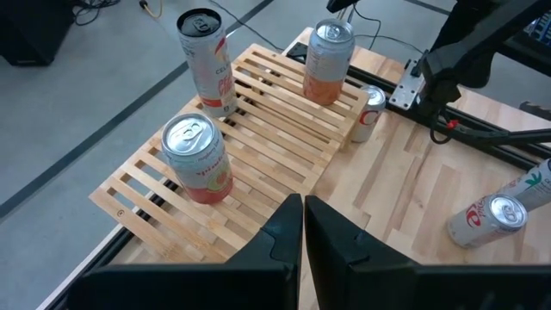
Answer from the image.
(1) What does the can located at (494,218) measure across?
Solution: 6.5 cm
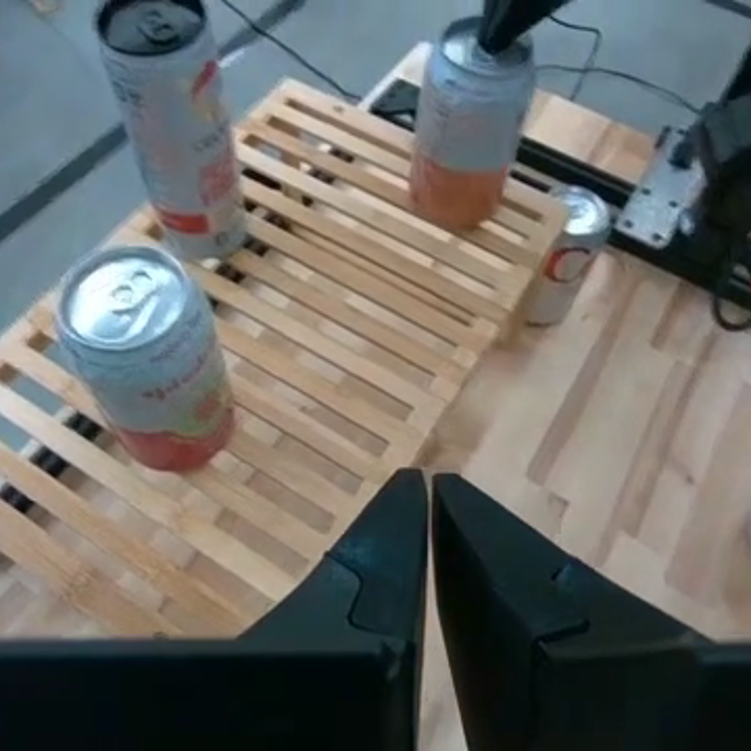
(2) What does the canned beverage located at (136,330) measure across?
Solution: 5.9 cm
